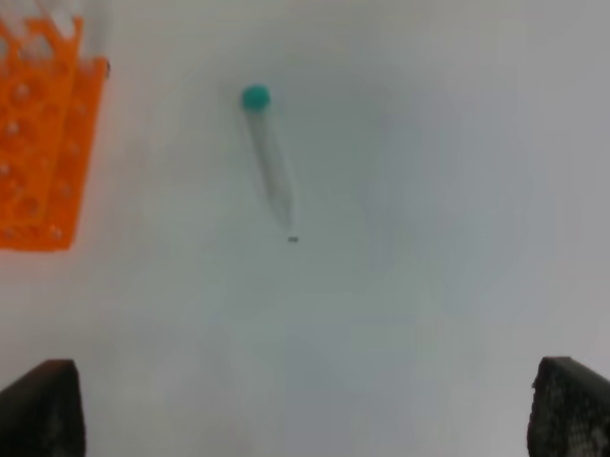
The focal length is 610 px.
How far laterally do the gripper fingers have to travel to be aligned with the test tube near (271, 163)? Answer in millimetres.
13mm to the left
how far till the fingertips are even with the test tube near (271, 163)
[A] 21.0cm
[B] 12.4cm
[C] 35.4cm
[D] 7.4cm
C
